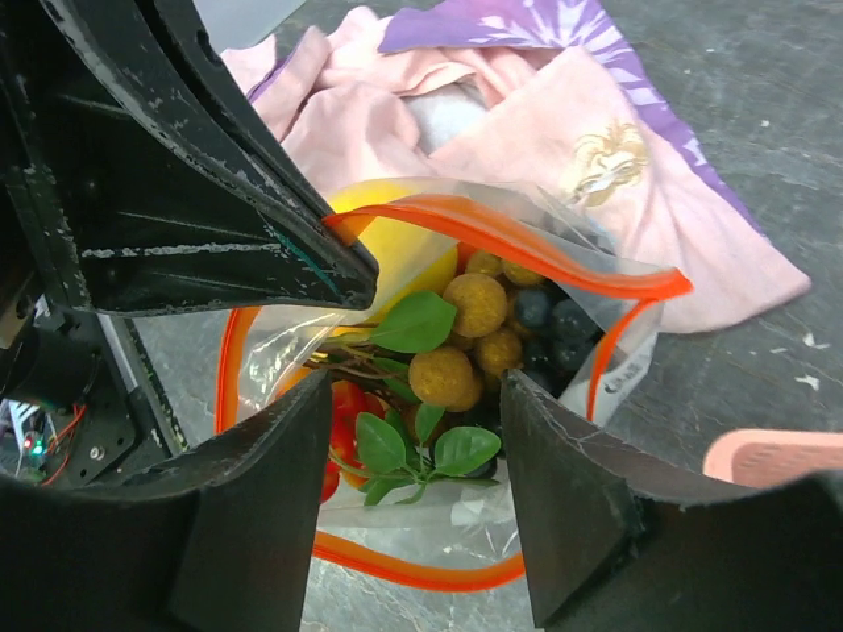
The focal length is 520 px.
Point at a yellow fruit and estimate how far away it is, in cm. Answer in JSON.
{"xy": [478, 296], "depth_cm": 21.0}
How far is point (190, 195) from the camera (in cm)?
12.6
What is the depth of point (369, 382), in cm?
24.1
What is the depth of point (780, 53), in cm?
37.0
